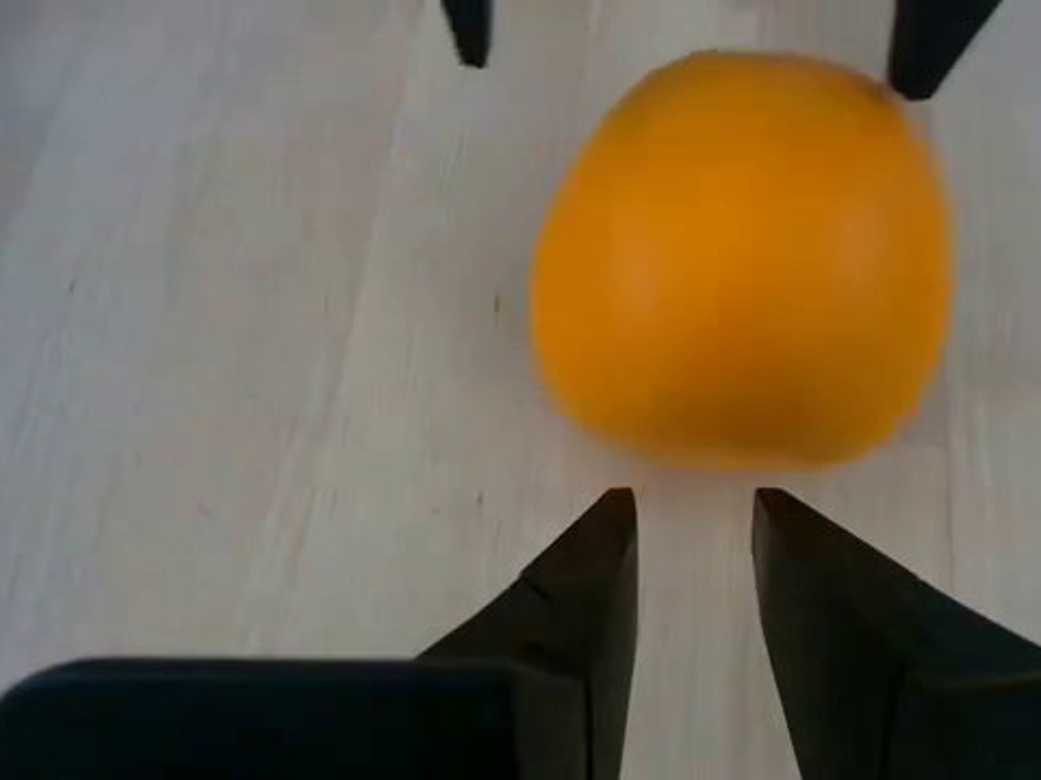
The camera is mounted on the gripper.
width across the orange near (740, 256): 2.9 in
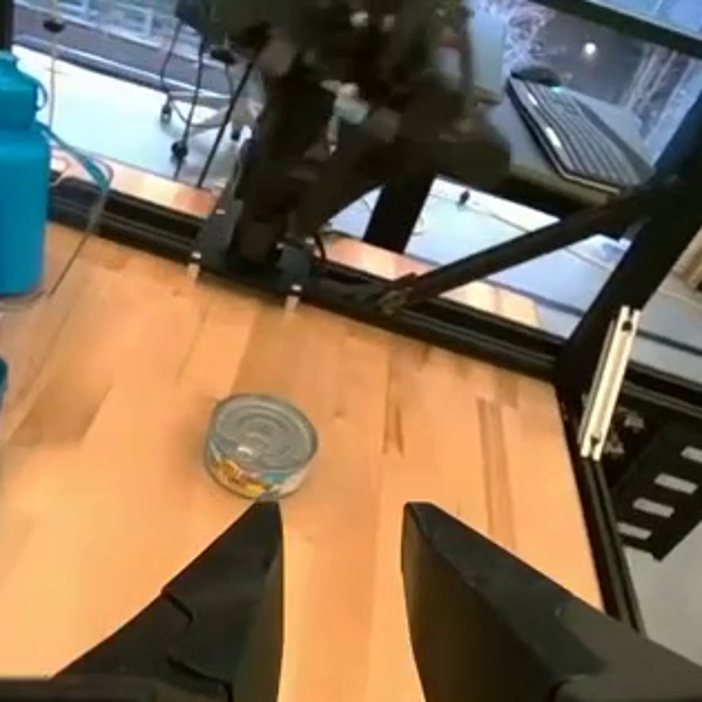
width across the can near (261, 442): 3.2 in
